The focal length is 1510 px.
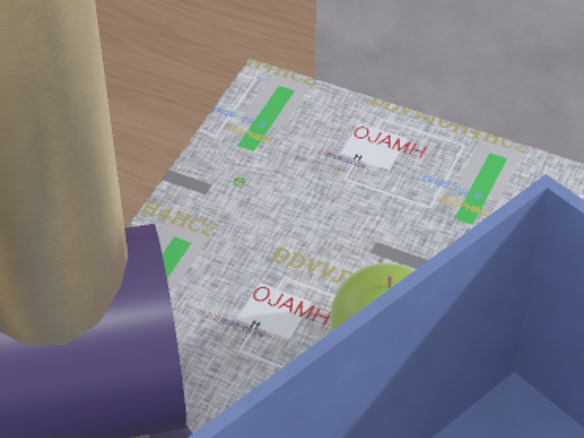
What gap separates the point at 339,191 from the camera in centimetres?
105.4

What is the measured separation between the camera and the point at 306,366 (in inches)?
29.25

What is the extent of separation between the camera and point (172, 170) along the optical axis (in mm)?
1067

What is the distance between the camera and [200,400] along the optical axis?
0.935 meters

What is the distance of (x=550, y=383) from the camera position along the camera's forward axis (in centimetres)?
92.3

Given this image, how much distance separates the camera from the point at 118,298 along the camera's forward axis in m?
0.719
